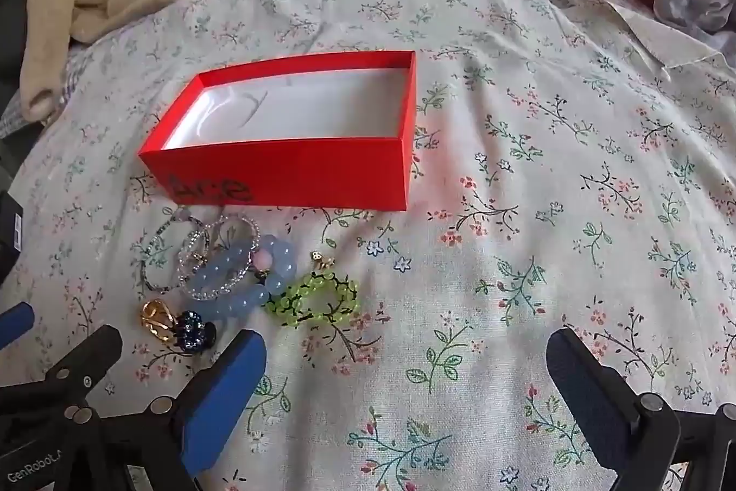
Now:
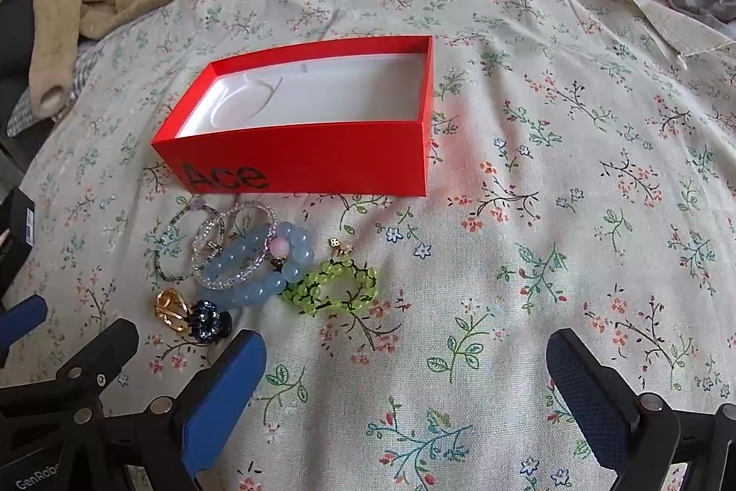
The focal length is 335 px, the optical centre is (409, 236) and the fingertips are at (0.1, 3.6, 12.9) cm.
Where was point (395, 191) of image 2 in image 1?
[376, 206]
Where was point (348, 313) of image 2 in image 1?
[329, 325]
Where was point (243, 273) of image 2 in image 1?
[227, 285]
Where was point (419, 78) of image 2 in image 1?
[402, 93]
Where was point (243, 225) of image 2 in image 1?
[227, 237]
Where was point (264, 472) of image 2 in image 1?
[249, 480]
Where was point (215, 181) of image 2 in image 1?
[200, 193]
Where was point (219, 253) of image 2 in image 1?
[203, 264]
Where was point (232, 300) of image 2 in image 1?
[216, 311]
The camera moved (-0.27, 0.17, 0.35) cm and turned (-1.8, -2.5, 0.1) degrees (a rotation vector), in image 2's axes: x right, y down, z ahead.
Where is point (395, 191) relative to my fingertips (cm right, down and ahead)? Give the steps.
Match in image 1: (376, 206)
Lens distortion: small
Without the rotation = (376, 206) rotated by (1.8, 2.5, -0.1) degrees = (391, 196)
Shift in y = 196 − 191 = 5 px, too small to triangulate
Depth ≈ 19.0 cm
Right of the camera = (x − centre x) × depth / focal length = (395 − 409) × 19.0 / 335 = -0.8 cm
Down from the camera = (y − centre y) × depth / focal length = (191 − 236) × 19.0 / 335 = -2.6 cm
From the fingertips = (right, down, depth) − fingertips = (-0.8, -2.6, 19.0) − (0.1, 3.6, 12.9) = (-0.9, -6.2, 6.1) cm
Between the fingers? no
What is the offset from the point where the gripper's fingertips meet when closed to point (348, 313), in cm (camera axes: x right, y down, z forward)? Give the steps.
Match in image 1: (329, 325)
Lens distortion: small
Without the rotation = (329, 325) rotated by (1.8, 2.5, -0.1) degrees = (345, 313)
Shift in x = 345 − 348 = -3 px, too small to triangulate
Depth ≈ 16.2 cm
Right of the camera ≈ -3.1 cm
Down from the camera ≈ 3.8 cm
From the fingertips = (right, down, depth) − fingertips = (-3.1, 3.8, 16.2) − (0.1, 3.6, 12.9) = (-3.2, 0.2, 3.3) cm
Between the fingers? no
